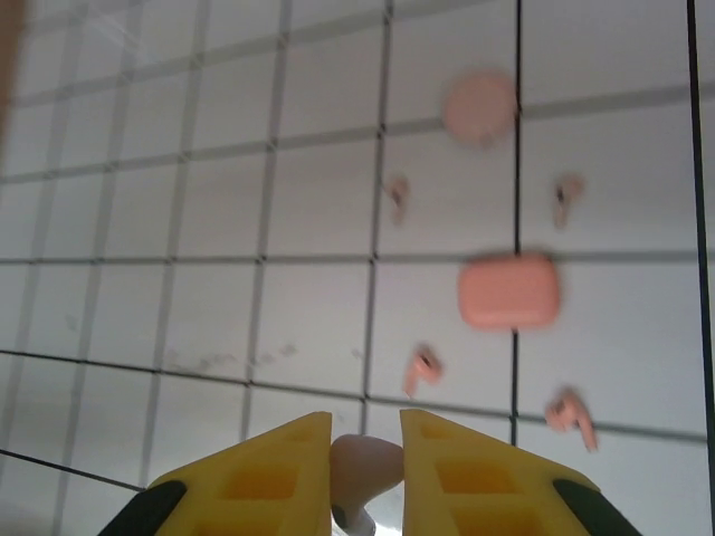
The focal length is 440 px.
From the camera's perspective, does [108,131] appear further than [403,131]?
Yes

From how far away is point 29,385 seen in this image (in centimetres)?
45.4

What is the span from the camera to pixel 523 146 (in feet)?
0.97

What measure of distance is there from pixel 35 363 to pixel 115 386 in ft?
0.41

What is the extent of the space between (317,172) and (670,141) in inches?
9.44

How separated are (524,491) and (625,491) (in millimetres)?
241

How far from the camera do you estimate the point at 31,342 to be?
0.46m

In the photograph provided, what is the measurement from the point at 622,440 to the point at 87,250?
1.608 ft

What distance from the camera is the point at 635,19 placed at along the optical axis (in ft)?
0.92

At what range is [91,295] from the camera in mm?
440

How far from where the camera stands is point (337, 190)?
34.7cm

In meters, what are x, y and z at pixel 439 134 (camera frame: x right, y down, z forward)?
(0.060, -0.101, 0.321)

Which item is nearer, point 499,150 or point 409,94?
point 499,150

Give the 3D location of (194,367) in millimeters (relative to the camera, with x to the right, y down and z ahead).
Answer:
(-138, 81, 374)

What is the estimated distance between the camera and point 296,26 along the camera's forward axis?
0.39 meters

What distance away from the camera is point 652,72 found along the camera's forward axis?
0.27m

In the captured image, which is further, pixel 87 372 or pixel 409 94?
pixel 87 372
